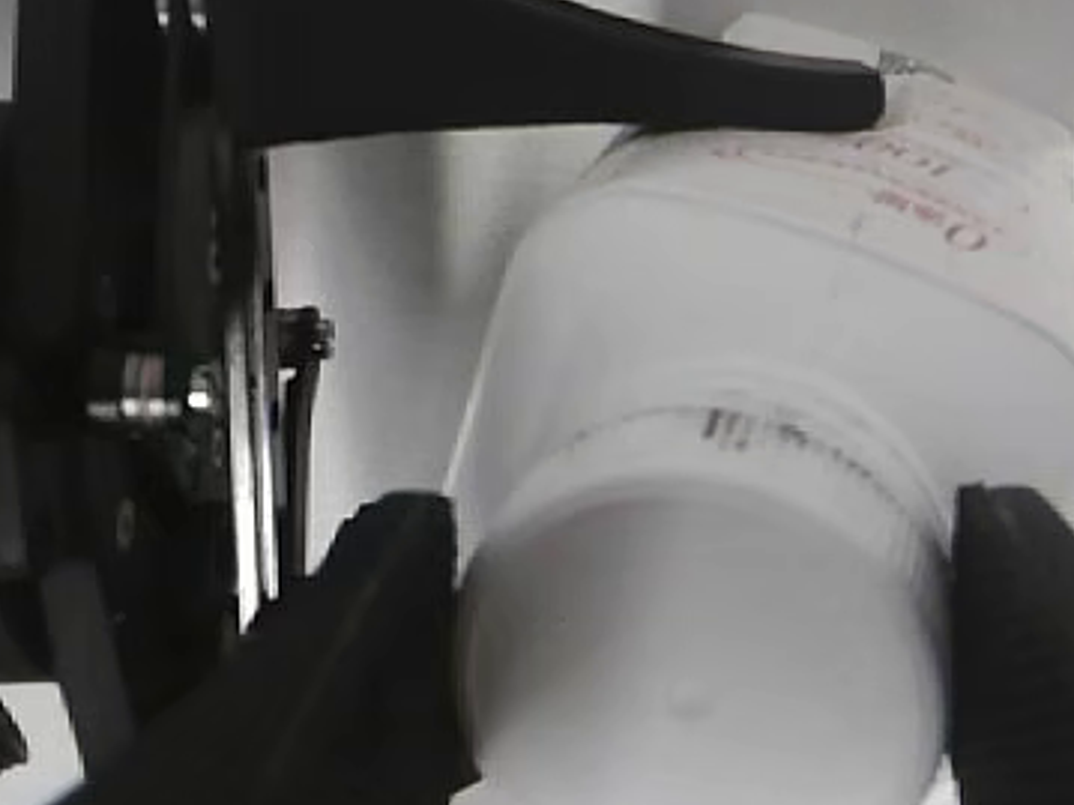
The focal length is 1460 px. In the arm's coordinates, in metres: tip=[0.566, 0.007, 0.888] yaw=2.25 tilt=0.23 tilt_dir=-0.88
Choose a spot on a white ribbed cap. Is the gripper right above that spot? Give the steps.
White ribbed cap: pixel (701, 644)
Spot straight below the gripper: (710, 600)
Gap right in the image ≈ 0.003 m
Gap up in the image ≈ 0.010 m, after correcting for the viewing angle (in raw pixels, the point is below the landing spot)
Image right, in the arm's axes = (cos(yaw), sin(yaw)) = (cos(2.25), sin(2.25)) = (-0.628, 0.778)
Image up, in the arm's axes = (-sin(yaw), cos(yaw)) = (-0.778, -0.628)
Move = gap right · image right + gap up · image up = 0.003 · (-0.628, 0.778) + 0.010 · (-0.778, -0.628) = (-0.010, -0.004) m
Target = tip + move = (0.566, 0.007) + (-0.010, -0.004) = (0.556, 0.003) m
Distance to move = √((-0.010)² + (-0.004)²) = 0.011 m
Lined up (within 0.02 m)? 0.011 < 0.02, so yes
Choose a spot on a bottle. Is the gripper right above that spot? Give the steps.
Bottle: pixel (767, 339)
Spot straight below the gripper: (710, 600)
Gap right in the image ≈ 0.003 m
Gap up in the image ≈ 0.022 m
Image right, in the arm's axes = (cos(yaw), sin(yaw)) = (cos(2.25), sin(2.25)) = (-0.628, 0.778)
Image up, in the arm's axes = (-sin(yaw), cos(yaw)) = (-0.778, -0.628)
Move = gap right · image right + gap up · image up = 0.003 · (-0.628, 0.778) + 0.022 · (-0.778, -0.628) = (-0.019, -0.011) m
Target = tip + move = (0.566, 0.007) + (-0.019, -0.011) = (0.547, -0.004) m
Distance to move = √((-0.019)² + (-0.011)²) = 0.022 m
Lined up (within 0.02 m)? 0.022 ≥ 0.02, so no
